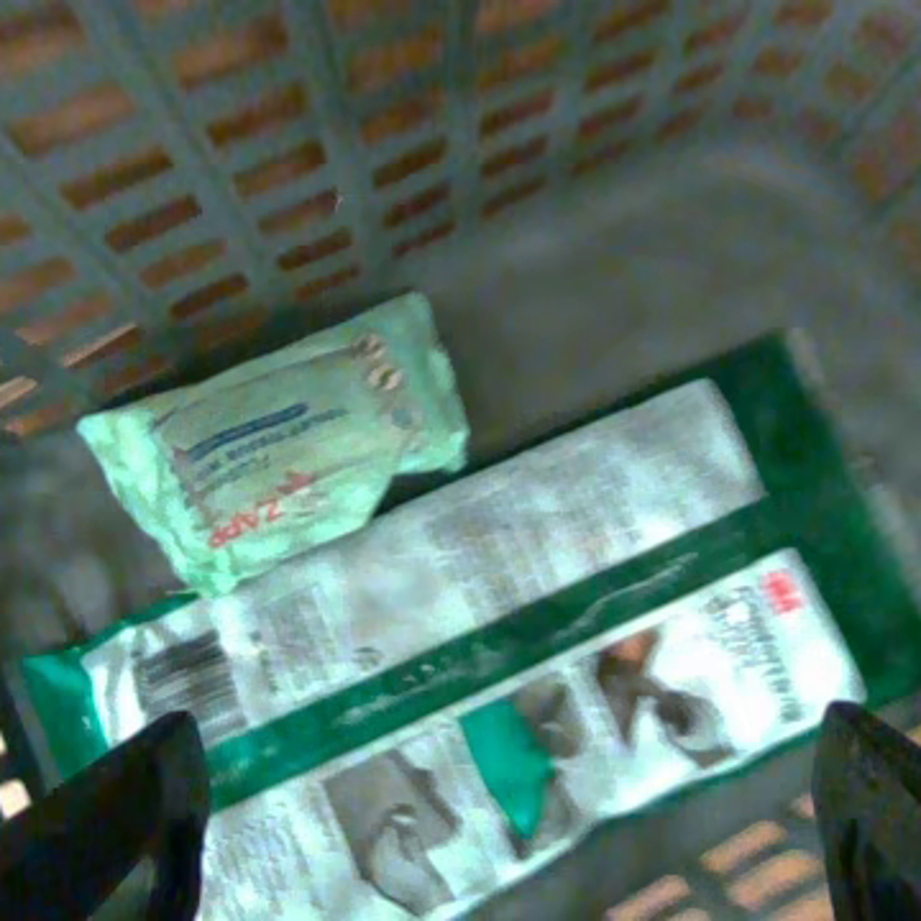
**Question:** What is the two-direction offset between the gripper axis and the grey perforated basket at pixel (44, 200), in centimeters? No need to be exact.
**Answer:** 11 cm left / 4 cm up

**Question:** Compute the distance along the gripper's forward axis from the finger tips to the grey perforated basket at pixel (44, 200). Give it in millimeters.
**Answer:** ~126 mm

